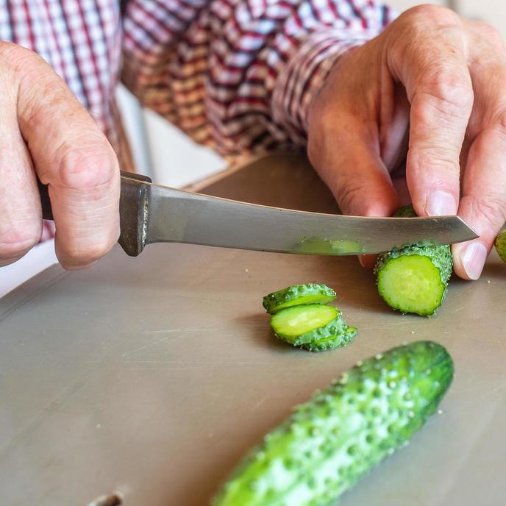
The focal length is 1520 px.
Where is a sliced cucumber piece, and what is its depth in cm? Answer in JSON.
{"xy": [415, 274], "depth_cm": 65.0}
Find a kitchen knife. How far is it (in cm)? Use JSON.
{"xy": [261, 223], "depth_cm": 68.2}
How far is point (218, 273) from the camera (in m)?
0.71
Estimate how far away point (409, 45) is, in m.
0.74
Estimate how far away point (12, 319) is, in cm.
67.5
